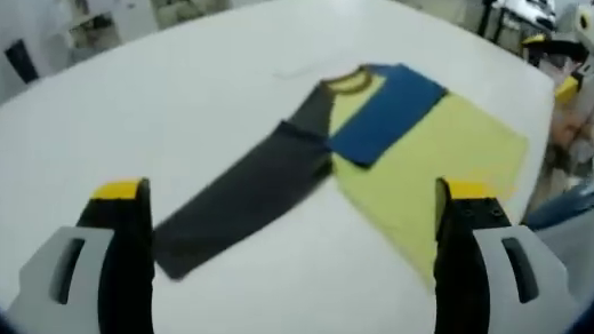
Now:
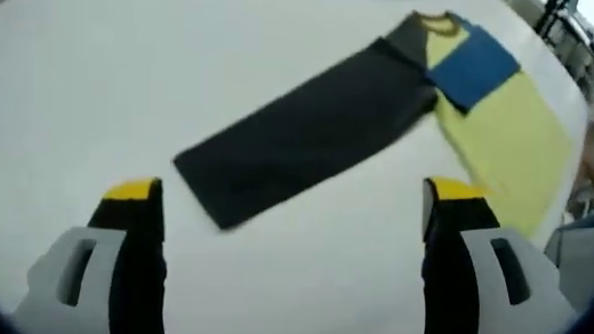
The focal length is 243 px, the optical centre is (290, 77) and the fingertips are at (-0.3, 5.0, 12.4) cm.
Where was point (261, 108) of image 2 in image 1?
[192, 199]
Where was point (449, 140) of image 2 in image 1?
[348, 197]
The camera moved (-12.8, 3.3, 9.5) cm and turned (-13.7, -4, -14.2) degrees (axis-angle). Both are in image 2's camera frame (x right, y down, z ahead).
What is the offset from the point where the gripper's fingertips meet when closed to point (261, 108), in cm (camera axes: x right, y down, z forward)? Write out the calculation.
Match in image 1: (192, 199)
Lens distortion: too large to triangulate
Estimated depth ≈ 25.9 cm
Right of the camera = (x - centre x) × depth / focal length = (261 - 290) × 25.9 / 243 = -3.1 cm
Down from the camera = (y - centre y) × depth / focal length = (108 - 77) × 25.9 / 243 = 3.3 cm
Offset = (right, down, depth) - fingertips = (-3.1, 3.3, 25.9) - (-0.3, 5.0, 12.4) = (-2.8, -1.7, 13.5) cm
Would closing now pinch that exact spot? no
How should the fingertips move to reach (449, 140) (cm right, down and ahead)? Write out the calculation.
Match in image 1: (348, 197)
Lens distortion: too large to triangulate
Estimated depth ≈ 24.7 cm
Right of the camera ≈ 19.6 cm
Down from the camera ≈ 7.7 cm
Offset = (right, down, depth) - fingertips = (19.6, 7.7, 24.7) - (-0.3, 5.0, 12.4) = (19.9, 2.7, 12.3) cm
Would closing now pinch that exact spot? no
